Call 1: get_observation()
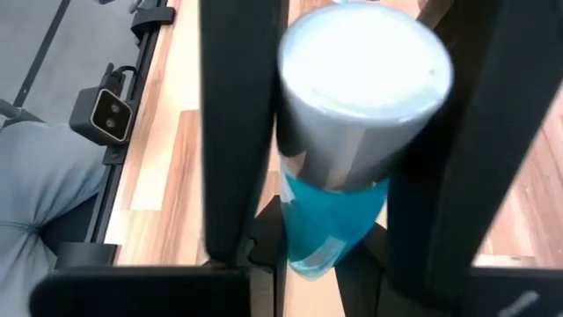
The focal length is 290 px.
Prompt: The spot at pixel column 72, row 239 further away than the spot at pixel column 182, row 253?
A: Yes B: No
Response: A: Yes

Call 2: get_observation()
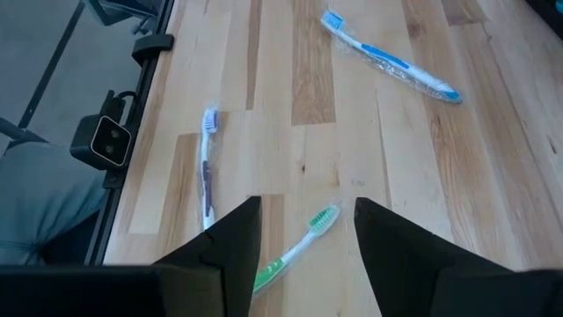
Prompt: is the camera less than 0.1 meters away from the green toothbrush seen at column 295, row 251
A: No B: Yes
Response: A: No

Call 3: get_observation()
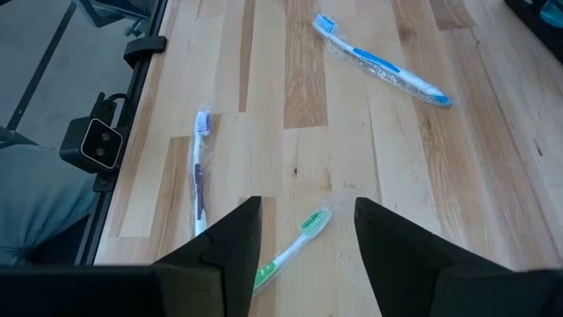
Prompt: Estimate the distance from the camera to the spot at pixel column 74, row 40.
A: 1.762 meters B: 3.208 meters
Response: A: 1.762 meters

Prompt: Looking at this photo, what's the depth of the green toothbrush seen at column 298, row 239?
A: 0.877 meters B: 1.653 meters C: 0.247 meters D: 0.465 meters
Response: C: 0.247 meters

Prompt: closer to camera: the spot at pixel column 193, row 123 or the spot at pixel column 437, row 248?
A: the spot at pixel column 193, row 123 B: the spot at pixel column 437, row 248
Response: B: the spot at pixel column 437, row 248

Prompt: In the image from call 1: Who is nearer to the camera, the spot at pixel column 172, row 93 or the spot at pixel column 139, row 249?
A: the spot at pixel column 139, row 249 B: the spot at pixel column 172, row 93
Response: A: the spot at pixel column 139, row 249

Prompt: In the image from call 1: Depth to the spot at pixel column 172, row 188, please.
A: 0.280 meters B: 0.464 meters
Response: A: 0.280 meters

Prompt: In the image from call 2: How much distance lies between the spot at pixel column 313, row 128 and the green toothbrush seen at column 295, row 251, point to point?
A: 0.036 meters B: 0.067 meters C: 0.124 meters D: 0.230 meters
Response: C: 0.124 meters

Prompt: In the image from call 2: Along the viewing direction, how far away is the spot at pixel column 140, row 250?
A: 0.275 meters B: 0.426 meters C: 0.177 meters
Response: A: 0.275 meters

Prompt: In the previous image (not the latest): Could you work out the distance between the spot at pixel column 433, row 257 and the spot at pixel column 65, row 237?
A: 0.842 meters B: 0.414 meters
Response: A: 0.842 meters

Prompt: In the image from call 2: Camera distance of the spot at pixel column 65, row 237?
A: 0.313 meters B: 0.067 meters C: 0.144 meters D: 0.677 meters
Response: D: 0.677 meters

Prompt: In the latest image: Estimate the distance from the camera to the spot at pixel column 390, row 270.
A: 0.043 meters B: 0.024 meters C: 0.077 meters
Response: C: 0.077 meters

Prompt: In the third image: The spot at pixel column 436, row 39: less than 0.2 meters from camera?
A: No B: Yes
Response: A: No

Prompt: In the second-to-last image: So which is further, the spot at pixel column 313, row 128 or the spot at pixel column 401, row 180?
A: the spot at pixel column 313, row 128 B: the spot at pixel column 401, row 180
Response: A: the spot at pixel column 313, row 128

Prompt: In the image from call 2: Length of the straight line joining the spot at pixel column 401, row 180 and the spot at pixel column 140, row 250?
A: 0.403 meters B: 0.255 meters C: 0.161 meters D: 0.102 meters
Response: B: 0.255 meters

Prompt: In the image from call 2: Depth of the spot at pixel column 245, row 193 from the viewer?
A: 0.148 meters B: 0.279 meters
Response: B: 0.279 meters

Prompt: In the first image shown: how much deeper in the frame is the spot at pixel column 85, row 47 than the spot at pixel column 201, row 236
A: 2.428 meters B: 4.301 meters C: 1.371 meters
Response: C: 1.371 meters

